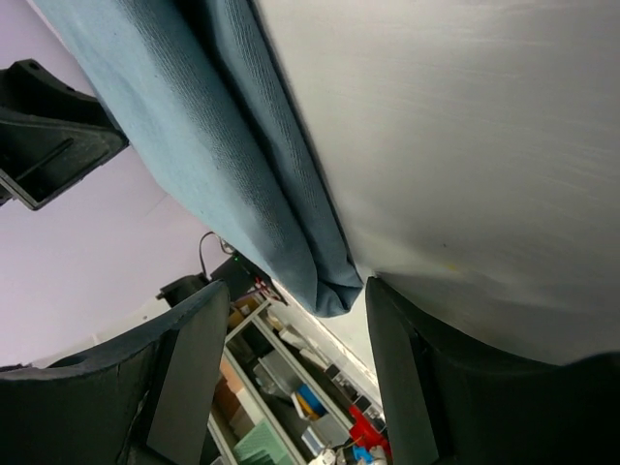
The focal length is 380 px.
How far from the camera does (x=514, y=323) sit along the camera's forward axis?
88mm

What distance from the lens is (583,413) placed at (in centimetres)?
3.6

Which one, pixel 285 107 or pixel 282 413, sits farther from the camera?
pixel 282 413

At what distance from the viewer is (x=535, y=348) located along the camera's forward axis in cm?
9.0

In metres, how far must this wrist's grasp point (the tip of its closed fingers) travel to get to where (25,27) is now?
0.693

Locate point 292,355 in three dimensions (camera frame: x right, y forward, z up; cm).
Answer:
(-13.6, 258.6, -80.7)

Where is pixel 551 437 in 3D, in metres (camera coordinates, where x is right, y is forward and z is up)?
(0.026, 0.041, -0.022)

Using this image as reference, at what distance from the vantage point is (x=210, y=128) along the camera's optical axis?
0.105m

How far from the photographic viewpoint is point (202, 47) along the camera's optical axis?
3.92 inches

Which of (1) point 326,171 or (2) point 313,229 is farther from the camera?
(2) point 313,229

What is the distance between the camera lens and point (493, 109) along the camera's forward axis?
51 millimetres

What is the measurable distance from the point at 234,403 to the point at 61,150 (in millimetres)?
2723

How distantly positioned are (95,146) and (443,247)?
0.276m

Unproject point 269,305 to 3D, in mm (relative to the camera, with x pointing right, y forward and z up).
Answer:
(-337, 3054, -558)

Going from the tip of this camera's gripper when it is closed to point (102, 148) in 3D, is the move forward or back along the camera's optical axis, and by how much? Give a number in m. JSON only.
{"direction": "forward", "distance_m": 0.131}

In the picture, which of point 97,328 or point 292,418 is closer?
point 97,328

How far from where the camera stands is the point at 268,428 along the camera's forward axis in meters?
2.349

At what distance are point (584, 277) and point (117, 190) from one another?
2.708 ft

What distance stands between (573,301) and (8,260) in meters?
0.870

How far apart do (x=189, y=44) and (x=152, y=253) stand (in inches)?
32.94

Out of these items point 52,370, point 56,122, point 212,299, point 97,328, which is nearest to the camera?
point 52,370

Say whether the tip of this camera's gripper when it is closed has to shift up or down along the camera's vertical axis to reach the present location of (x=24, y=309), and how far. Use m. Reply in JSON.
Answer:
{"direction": "down", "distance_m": 0.126}

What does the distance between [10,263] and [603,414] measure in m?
0.884

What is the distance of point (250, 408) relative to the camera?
8.275ft

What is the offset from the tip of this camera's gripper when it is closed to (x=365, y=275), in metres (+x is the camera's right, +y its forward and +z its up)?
(0.027, 0.005, 0.003)

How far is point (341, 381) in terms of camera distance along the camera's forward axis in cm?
100.1

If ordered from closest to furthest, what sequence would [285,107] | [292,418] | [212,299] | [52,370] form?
[52,370], [285,107], [212,299], [292,418]
